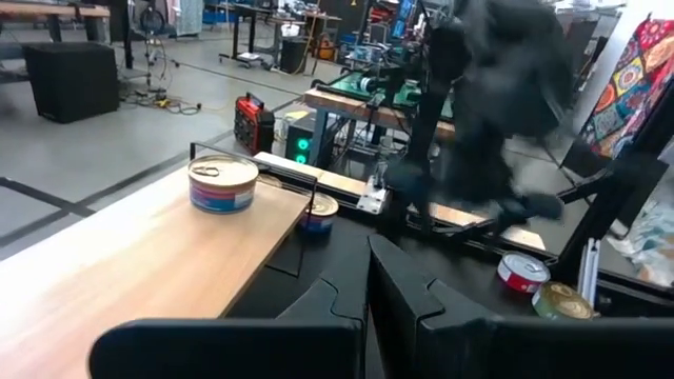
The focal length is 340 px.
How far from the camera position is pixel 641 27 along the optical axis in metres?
3.611

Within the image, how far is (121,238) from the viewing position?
0.355 meters

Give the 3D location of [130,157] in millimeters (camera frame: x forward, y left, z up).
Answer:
(2492, 1538, 258)

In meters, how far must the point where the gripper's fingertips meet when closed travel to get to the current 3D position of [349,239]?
0.582

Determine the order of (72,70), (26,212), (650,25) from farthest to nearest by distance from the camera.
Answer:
(650,25) → (72,70) → (26,212)

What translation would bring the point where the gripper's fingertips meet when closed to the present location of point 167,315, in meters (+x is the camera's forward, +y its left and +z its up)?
(0.172, 0.152, -0.083)

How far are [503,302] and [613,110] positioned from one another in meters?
4.153

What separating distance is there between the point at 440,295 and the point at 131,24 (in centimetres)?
487.5

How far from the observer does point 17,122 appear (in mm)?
2625

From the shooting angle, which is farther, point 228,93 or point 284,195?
point 228,93

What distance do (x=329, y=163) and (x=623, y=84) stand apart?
339.2 centimetres

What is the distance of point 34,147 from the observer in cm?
235.1

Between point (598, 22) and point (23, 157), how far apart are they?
5.763m

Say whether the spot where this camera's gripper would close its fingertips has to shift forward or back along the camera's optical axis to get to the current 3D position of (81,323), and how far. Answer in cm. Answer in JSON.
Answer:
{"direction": "forward", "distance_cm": 15.3}

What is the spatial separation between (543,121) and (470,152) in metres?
0.084

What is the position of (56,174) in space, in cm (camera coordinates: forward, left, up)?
(212.2, 177.9, 11.4)

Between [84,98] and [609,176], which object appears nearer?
[609,176]

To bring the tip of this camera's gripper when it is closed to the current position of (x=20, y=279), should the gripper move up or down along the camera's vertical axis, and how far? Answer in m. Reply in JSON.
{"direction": "down", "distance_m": 0.055}

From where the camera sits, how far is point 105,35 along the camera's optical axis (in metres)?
3.310

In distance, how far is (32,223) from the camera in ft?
5.608

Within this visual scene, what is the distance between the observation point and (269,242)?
1.280 feet

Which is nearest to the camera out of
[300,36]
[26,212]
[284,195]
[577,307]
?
[284,195]

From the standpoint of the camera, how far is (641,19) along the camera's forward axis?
3.655 metres

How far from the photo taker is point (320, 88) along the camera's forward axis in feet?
6.431

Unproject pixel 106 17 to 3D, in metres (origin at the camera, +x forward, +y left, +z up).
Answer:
(3.263, 2.246, 1.694)

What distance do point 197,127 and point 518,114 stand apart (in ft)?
10.830
